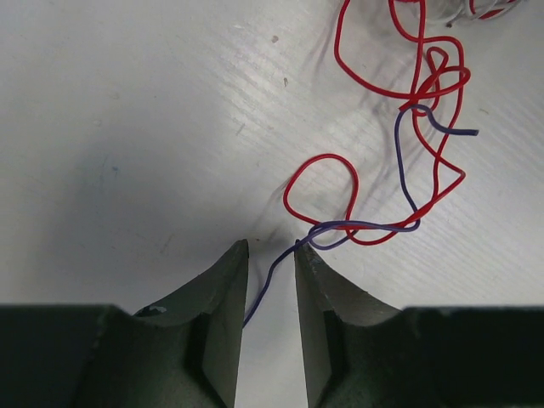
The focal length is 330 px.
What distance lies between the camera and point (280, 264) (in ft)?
0.524

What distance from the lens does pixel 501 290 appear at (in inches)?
7.76

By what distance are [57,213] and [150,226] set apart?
0.035 metres

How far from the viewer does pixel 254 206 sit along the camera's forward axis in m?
0.149

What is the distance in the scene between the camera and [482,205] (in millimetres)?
177

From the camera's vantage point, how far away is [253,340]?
0.548ft

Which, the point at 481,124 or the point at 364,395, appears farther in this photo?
the point at 481,124

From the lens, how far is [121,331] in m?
0.037

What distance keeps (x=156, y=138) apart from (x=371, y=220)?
0.106 meters

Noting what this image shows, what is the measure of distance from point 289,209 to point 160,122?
66mm

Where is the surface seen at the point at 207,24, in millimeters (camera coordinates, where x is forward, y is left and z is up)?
(127, 23, 69)

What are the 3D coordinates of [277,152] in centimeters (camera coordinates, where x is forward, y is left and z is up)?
(14.5, -0.4, 2.4)

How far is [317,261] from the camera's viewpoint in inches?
4.53

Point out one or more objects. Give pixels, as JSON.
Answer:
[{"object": "purple wire", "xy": [365, 226]}]

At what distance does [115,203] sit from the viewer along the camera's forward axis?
0.446 ft

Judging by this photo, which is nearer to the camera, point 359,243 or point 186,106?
point 186,106

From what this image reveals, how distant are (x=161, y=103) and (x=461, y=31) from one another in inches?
5.38

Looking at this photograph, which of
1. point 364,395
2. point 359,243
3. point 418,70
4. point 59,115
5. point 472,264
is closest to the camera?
point 364,395
